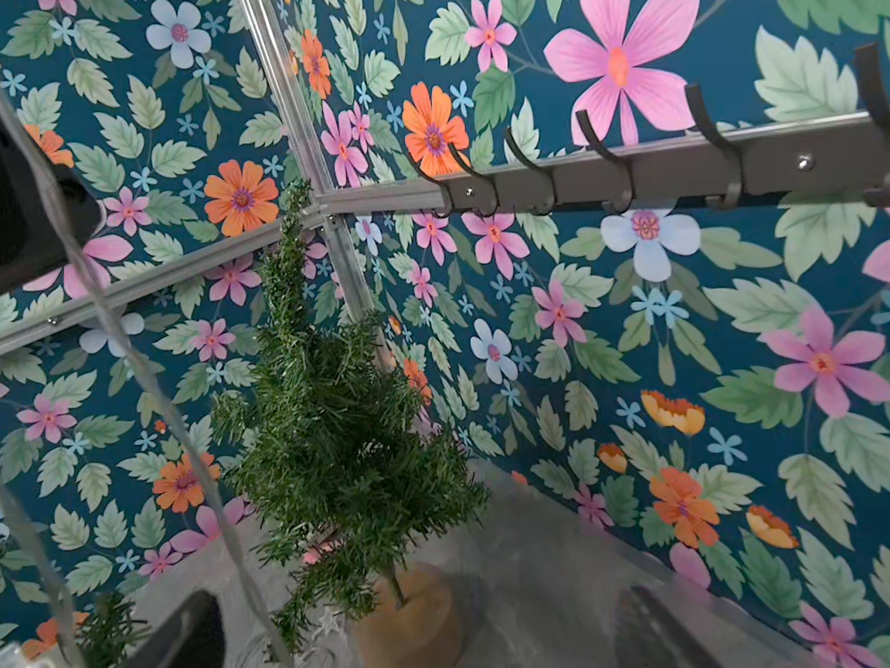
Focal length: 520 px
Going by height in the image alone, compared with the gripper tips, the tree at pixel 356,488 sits higher.
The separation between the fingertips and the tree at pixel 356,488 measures 312 millimeters.
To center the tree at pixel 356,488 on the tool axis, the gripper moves 38 millimeters to the left and 197 millimeters down.
